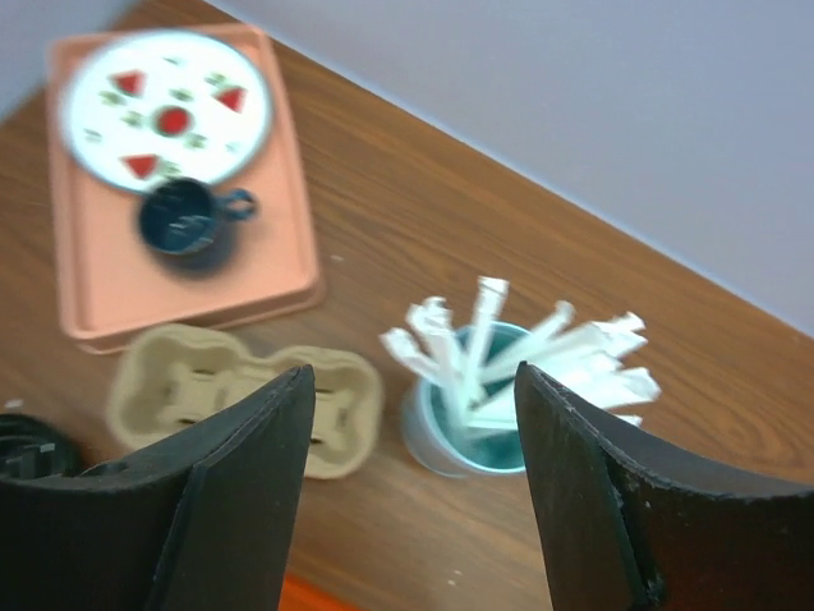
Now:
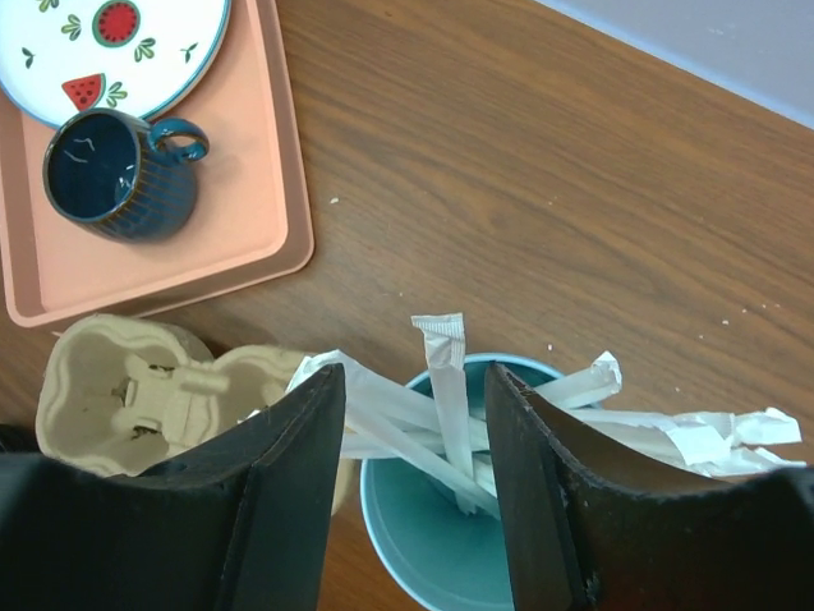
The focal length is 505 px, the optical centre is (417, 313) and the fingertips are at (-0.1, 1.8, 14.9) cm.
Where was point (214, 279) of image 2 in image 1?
[252, 305]
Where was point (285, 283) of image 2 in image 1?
[300, 313]
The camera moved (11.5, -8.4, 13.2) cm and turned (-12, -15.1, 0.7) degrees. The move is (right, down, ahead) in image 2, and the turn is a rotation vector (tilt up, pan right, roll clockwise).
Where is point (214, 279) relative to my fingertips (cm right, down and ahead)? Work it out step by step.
Match in image 1: (252, 305)
Lens distortion: small
Without the rotation = (252, 305) rotated by (12, 15.1, -0.7) degrees = (388, 201)
Disparity in x = 388 - 214 = 174 px
Pixels from centre = 388 - 417 = -29 px
Depth = (focal length · move right - pixels from centre · move ahead) / disparity = (505 · 11.5 - (-29) · 13.2) / 174 = (5807.5 - (-382.8)) / 174 = 6190.3 / 174 = 35.6 cm
Right of the camera ≈ -14.5 cm
Down from the camera ≈ -2.4 cm
Offset = (right, down, depth) - fingertips = (-14.5, -2.4, 35.6) - (-0.1, 1.8, 14.9) = (-14.4, -4.2, 20.7) cm
Would closing now pinch that exact spot? no
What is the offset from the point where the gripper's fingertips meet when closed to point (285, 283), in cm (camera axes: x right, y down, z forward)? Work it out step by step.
Match in image 1: (300, 313)
Lens distortion: small
Without the rotation = (300, 313) rotated by (12, 15.1, -0.7) degrees = (434, 207)
Disparity in x = 434 - 285 = 149 px
Pixels from centre = 434 - 417 = 17 px
Depth = (focal length · move right - pixels from centre · move ahead) / disparity = (505 · 11.5 - 17 · 13.2) / 149 = (5807.5 - 224.4) / 149 = 5583.1 / 149 = 37.5 cm
Right of the camera = (x - centre x) · depth / focal length = (285 - 417) · 37.5 / 505 = -9.8 cm
Down from the camera = (y - centre y) · depth / focal length = (283 - 313) · 37.5 / 505 = -2.2 cm
Offset = (right, down, depth) - fingertips = (-9.8, -2.2, 37.5) - (-0.1, 1.8, 14.9) = (-9.7, -4.0, 22.6) cm
Would closing now pinch that exact spot? no
